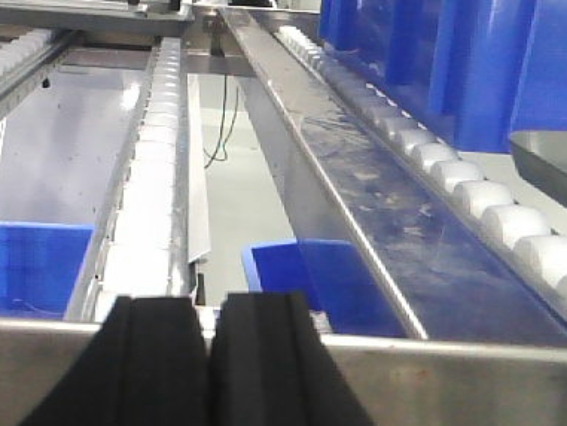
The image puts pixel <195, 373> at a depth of 3.6 inches.
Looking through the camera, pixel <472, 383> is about 6.0 inches away.
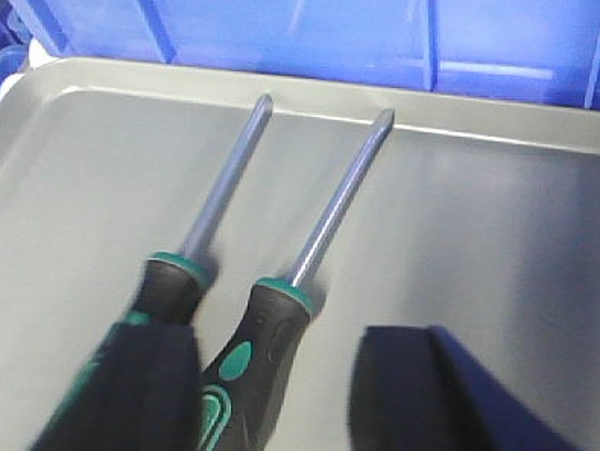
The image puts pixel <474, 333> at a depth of 11.4 inches.
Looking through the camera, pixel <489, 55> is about 12.5 inches away.
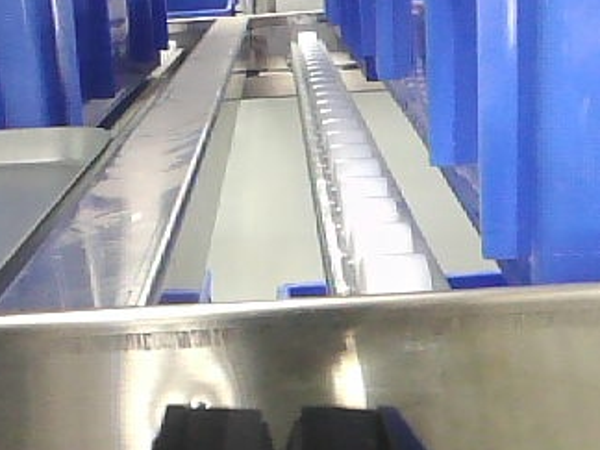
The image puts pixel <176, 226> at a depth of 14.2 inches.
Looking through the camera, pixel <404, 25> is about 19.3 inches away.
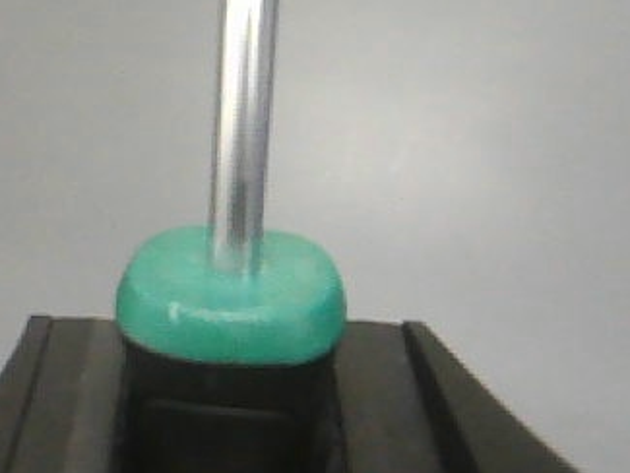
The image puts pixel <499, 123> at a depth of 58.5 inches.
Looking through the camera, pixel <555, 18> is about 63.2 inches away.
